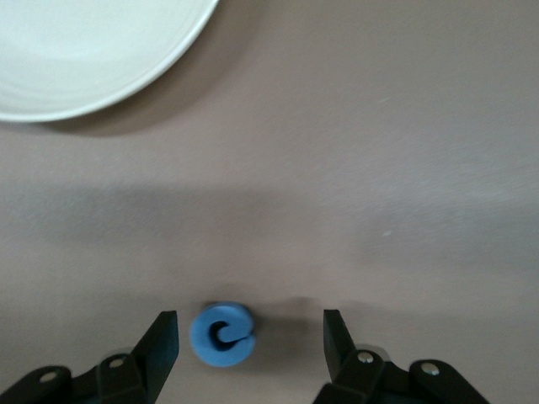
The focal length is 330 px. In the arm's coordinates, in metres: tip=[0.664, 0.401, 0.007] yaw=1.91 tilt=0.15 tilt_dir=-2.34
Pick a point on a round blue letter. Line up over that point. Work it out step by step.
Round blue letter: at (222, 334)
Spot straight below the gripper: (250, 319)
Error right in the picture ≈ -0.014 m
Error up in the picture ≈ -0.008 m
Picture right, in the arm's axes = (cos(yaw), sin(yaw)) = (cos(1.91), sin(1.91)) = (-0.333, 0.943)
Picture up, in the arm's axes = (-sin(yaw), cos(yaw)) = (-0.943, -0.333)
Move = error right · picture right + error up · picture up = -0.014 · (-0.333, 0.943) + (-0.008) · (-0.943, -0.333) = (0.012, -0.011) m
Target = tip + move = (0.664, 0.401) + (0.012, -0.011) = (0.676, 0.390) m
Length of the move = √(0.012² + (-0.011)²) = 0.016 m
Lined up to begin with (within 0.02 m)? 0.016 < 0.02, so yes
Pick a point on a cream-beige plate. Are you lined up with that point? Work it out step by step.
Cream-beige plate: at (83, 58)
Spot straight below the gripper: (250, 319)
Error right in the picture ≈ -0.091 m
Error up in the picture ≈ 0.140 m
Picture right, in the arm's axes = (cos(yaw), sin(yaw)) = (cos(1.91), sin(1.91)) = (-0.333, 0.943)
Picture up, in the arm's axes = (-sin(yaw), cos(yaw)) = (-0.943, -0.333)
Move = error right · picture right + error up · picture up = -0.091 · (-0.333, 0.943) + 0.140 · (-0.943, -0.333) = (-0.102, -0.132) m
Target = tip + move = (0.664, 0.401) + (-0.102, -0.132) = (0.562, 0.269) m
Length of the move = √((-0.102)² + (-0.132)²) = 0.167 m
Lined up (within 0.02 m)? 0.167 ≥ 0.02, so no
